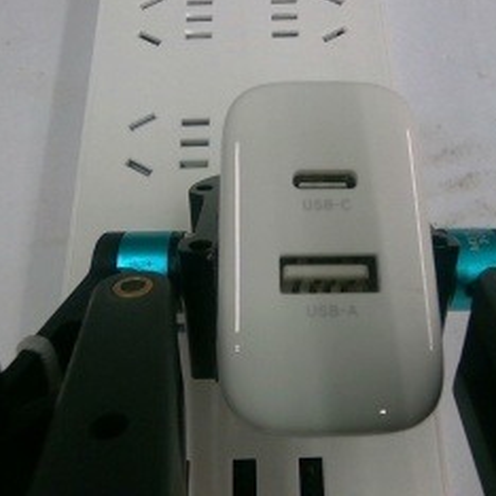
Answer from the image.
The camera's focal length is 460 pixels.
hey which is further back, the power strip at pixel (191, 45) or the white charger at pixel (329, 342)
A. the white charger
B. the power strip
B
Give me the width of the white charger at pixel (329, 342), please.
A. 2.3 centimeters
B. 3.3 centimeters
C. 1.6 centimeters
B
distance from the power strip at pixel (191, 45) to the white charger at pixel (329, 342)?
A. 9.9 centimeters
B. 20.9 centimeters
A
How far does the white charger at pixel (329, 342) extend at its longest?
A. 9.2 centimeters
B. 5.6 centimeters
B
